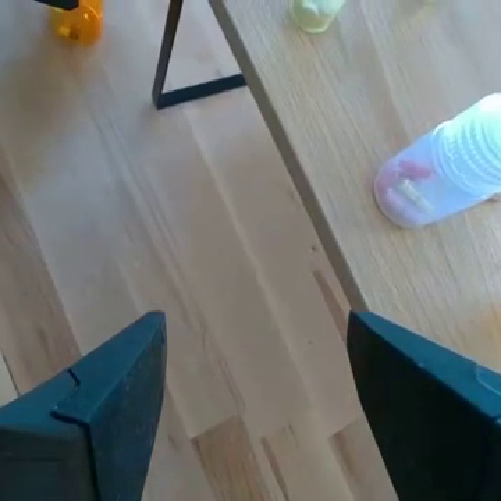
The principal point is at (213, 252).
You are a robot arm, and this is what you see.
Question: The orange bottle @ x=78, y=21's position minus the fingertip position, in camera axes x right, y down, z forward, units of inches: what is it?
Answer: (-4.6, -7.4, 8.8)

